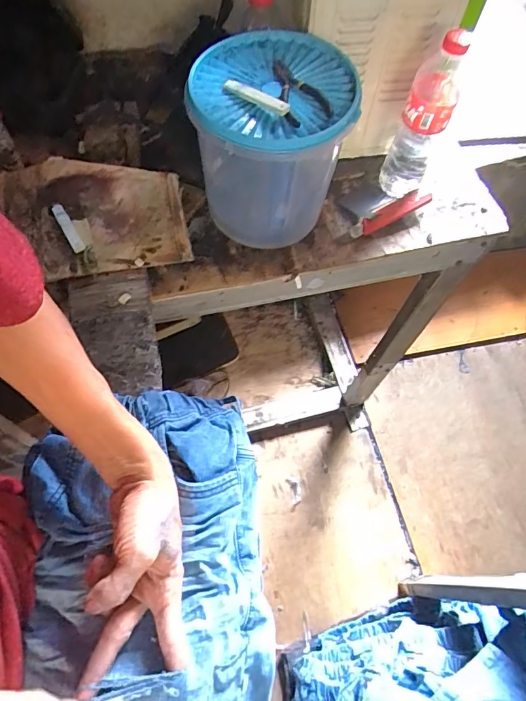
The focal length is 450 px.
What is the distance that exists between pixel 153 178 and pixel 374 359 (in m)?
0.690

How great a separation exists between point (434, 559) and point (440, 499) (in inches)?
6.72

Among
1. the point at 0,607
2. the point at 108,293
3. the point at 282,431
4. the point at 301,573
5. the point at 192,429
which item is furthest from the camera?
the point at 282,431

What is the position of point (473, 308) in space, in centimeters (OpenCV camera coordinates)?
(78.5, -15.8, 168.1)

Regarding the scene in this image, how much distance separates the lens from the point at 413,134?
0.622 meters

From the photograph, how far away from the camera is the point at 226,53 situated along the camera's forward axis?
537 mm

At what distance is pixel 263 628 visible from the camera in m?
0.417

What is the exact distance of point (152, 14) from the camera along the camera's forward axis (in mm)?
853

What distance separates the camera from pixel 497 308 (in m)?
1.671

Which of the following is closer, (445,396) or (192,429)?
(192,429)

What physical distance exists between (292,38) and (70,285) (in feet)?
1.305

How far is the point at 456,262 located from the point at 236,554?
58.4 cm

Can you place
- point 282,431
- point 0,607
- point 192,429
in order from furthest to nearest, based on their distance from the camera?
point 282,431
point 192,429
point 0,607

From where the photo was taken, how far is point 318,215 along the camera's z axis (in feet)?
2.343

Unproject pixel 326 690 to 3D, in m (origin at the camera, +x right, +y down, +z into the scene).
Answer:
(0.142, 0.757, 1.001)

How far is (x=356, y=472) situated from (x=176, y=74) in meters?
1.105

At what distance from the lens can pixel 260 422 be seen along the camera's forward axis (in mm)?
1351

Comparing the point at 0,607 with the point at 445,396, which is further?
the point at 445,396

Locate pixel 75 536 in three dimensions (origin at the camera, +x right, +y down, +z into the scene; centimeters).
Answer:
(-17.4, 17.3, 41.8)

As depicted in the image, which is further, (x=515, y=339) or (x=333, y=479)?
(x=515, y=339)

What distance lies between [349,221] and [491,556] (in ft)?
3.718

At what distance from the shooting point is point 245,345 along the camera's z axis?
4.842 feet

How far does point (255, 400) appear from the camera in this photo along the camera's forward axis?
1.410m
